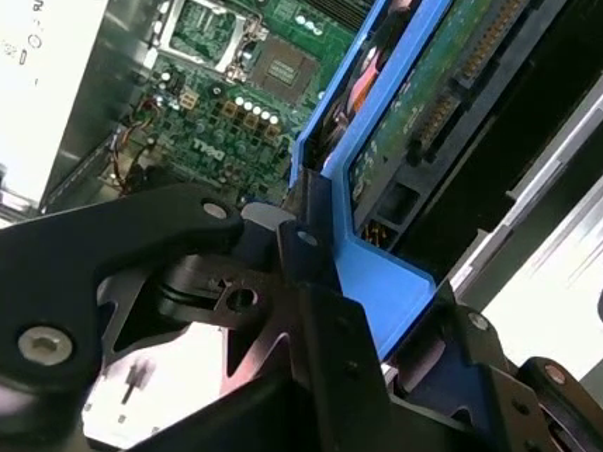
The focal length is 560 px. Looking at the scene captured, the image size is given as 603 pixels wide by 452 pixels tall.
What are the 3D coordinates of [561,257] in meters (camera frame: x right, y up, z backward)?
(0.243, -0.030, -0.510)

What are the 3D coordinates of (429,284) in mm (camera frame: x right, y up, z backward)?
(29, -13, -125)

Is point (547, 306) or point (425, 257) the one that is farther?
point (547, 306)

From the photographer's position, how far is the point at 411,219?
5.27 inches

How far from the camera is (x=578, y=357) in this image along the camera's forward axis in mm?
564

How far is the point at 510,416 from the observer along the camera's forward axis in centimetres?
8.8

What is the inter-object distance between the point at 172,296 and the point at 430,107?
7.0 centimetres

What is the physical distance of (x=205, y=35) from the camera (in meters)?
0.414

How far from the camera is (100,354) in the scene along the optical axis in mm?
70

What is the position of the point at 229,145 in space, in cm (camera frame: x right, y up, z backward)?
(-5.7, 6.4, -45.2)

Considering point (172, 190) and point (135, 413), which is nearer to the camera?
point (172, 190)

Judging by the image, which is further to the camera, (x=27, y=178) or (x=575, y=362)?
(x=575, y=362)

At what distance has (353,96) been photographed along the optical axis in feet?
0.649

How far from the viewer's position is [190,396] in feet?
1.986

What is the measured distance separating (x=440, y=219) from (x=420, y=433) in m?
0.061

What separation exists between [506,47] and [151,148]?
0.375 meters

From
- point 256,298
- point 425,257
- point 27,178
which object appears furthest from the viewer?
point 27,178

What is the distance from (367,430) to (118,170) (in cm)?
40.3

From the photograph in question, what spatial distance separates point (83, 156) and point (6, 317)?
0.343 metres

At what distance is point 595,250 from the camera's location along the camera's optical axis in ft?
1.661

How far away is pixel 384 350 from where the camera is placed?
13.4 cm

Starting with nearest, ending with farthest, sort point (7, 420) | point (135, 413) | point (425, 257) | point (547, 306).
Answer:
point (7, 420) → point (425, 257) → point (547, 306) → point (135, 413)

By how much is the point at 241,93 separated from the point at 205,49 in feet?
0.130
